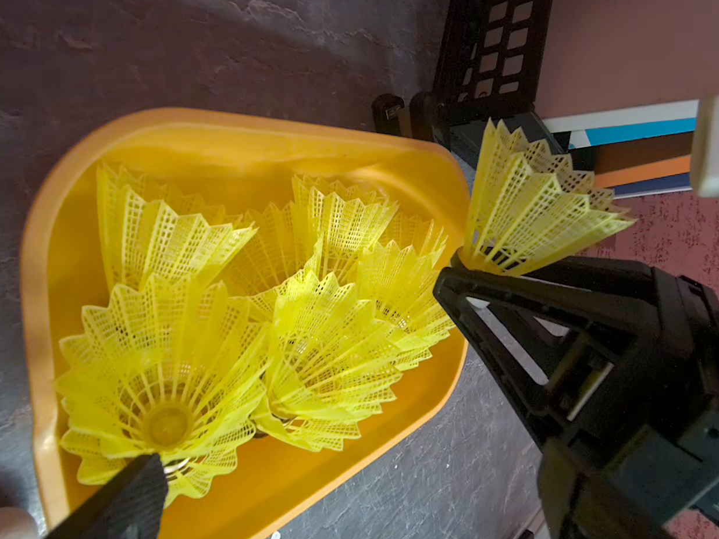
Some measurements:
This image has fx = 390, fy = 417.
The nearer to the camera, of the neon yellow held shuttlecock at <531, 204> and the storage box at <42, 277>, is the storage box.
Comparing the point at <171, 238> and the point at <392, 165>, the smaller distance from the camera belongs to the point at <171, 238>.
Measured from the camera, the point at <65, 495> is 11.8 centimetres away.
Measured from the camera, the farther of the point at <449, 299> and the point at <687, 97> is the point at <687, 97>.
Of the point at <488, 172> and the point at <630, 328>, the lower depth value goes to the point at <630, 328>.
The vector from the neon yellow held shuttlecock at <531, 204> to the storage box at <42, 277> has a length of 16.1 centimetres.
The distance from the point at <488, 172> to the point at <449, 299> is 5.5 centimetres.
